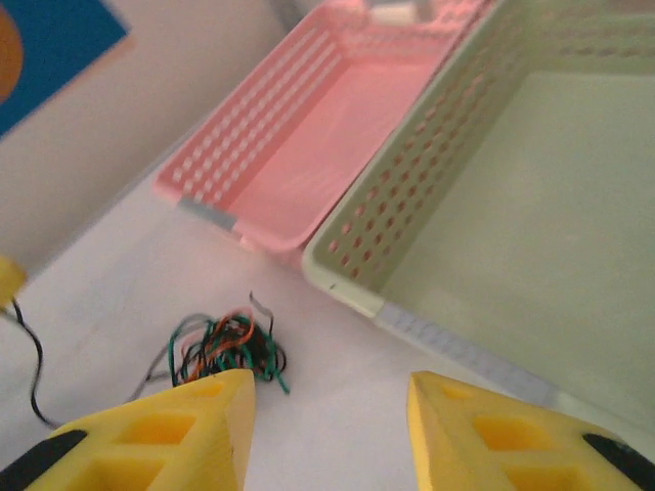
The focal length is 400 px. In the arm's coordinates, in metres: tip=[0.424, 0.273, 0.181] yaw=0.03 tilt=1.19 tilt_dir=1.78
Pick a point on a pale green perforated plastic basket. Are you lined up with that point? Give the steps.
Pale green perforated plastic basket: at (496, 224)
Spot straight below the gripper: (453, 489)
Gap right in the image ~ 0.062 m
Gap up in the image ~ 0.158 m
Image right, in the arm's axes = (cos(yaw), sin(yaw)) = (cos(0.03), sin(0.03)) = (1.000, 0.030)
Image up, in the arm's axes = (-sin(yaw), cos(yaw)) = (-0.030, 1.000)
Move = gap right * image right + gap up * image up = 0.062 * (1.000, 0.030) + 0.158 * (-0.030, 1.000) = (0.057, 0.160) m
Target = tip + move = (0.424, 0.273) + (0.057, 0.160) = (0.481, 0.433) m
Length of the move = sqrt(0.057**2 + 0.160**2) = 0.170 m
Lined up (within 0.02 m)? 0.170 >= 0.02, so no
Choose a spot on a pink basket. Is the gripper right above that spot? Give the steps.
Pink basket: at (280, 150)
Spot straight below the gripper: (453, 489)
Gap right in the image ~ -0.127 m
Gap up in the image ~ 0.336 m
Image right, in the arm's axes = (cos(yaw), sin(yaw)) = (cos(0.03), sin(0.03)) = (1.000, 0.030)
Image up, in the arm's axes = (-sin(yaw), cos(yaw)) = (-0.030, 1.000)
Move = gap right * image right + gap up * image up = -0.127 * (1.000, 0.030) + 0.336 * (-0.030, 1.000) = (-0.137, 0.332) m
Target = tip + move = (0.424, 0.273) + (-0.137, 0.332) = (0.287, 0.605) m
Length of the move = sqrt((-0.137)**2 + 0.332**2) = 0.359 m
Lined up (within 0.02 m)? 0.359 >= 0.02, so no
